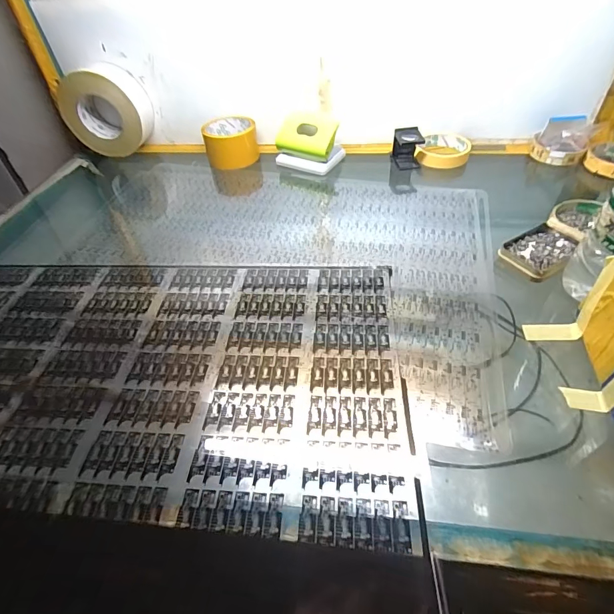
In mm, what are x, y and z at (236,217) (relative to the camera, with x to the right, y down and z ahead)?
(-103, -131, 557)

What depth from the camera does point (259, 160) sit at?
0.70 metres

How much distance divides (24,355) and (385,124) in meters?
0.68

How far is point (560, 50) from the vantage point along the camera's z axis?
0.59 m

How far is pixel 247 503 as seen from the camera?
280mm

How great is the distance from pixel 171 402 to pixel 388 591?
0.973 feet

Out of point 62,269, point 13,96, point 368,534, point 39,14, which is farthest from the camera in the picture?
point 13,96

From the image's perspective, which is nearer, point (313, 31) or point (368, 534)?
point (368, 534)

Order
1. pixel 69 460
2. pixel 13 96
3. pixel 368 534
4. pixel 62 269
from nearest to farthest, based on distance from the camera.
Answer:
pixel 368 534
pixel 69 460
pixel 62 269
pixel 13 96

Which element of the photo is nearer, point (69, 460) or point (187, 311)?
point (69, 460)

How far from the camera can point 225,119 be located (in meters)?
0.69

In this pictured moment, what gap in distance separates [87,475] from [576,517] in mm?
488

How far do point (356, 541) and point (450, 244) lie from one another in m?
0.36

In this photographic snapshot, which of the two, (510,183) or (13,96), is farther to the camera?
(13,96)

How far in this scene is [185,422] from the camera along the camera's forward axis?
1.086 feet

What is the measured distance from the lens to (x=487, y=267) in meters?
0.46

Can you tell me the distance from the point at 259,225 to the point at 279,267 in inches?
3.87

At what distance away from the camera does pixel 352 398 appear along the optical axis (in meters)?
0.34

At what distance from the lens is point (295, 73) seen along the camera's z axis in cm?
71.1

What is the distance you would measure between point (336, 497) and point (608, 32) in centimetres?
73.8

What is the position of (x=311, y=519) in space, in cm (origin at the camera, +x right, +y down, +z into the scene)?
(0.3, 15.0, 26.9)

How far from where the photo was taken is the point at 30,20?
0.60m

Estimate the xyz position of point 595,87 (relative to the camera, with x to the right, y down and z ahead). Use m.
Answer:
(0.456, -0.346, 0.604)
